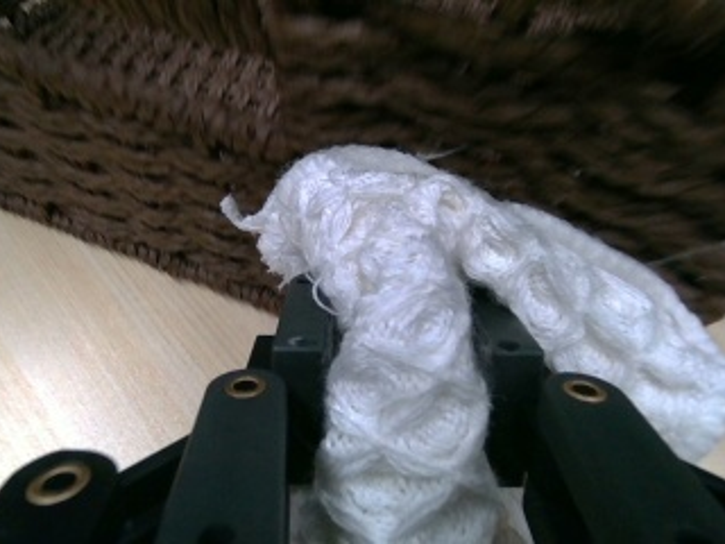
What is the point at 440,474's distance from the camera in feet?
0.23

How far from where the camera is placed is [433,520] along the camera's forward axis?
0.233ft

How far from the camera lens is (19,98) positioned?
0.12m

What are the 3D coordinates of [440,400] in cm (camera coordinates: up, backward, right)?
(-1.8, -7.1, 1.1)

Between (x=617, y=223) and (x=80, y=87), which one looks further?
(x=80, y=87)

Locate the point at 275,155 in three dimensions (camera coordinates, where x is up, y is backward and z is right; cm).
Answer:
(2.0, -8.4, -1.5)

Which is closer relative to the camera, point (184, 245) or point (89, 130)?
point (89, 130)

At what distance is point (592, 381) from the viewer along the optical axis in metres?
0.07

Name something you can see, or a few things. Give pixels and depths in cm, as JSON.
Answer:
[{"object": "bunched white cloth", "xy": [424, 307], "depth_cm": 7.5}]

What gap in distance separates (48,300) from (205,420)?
12.1cm

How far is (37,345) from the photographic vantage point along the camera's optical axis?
0.14 meters

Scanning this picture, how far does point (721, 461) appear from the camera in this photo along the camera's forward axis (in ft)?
0.48

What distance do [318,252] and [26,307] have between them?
4.68 inches

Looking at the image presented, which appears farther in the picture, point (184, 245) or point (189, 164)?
point (184, 245)

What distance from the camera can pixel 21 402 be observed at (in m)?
0.14

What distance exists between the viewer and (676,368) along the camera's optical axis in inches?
3.32

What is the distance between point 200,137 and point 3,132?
2.72 inches

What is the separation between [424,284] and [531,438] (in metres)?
0.03
